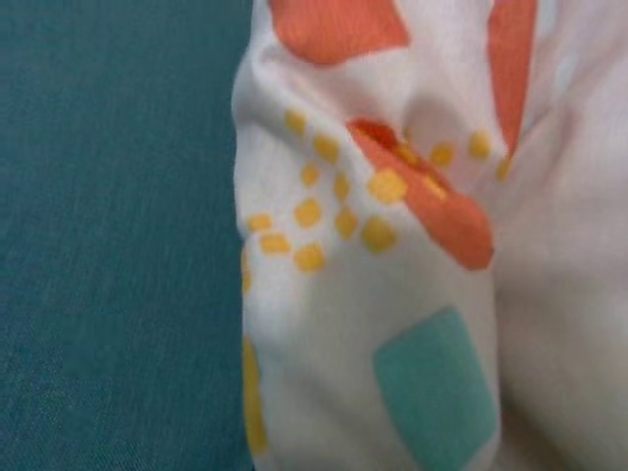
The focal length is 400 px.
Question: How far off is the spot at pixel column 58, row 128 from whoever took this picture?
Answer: 19.5 cm

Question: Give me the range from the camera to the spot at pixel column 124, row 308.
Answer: 18.6 cm

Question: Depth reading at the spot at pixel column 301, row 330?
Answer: 7.3 cm

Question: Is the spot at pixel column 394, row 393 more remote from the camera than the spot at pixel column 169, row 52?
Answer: no

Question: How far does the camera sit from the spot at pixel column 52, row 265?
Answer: 17.2 cm

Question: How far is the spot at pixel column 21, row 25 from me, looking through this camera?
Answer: 20.1 cm

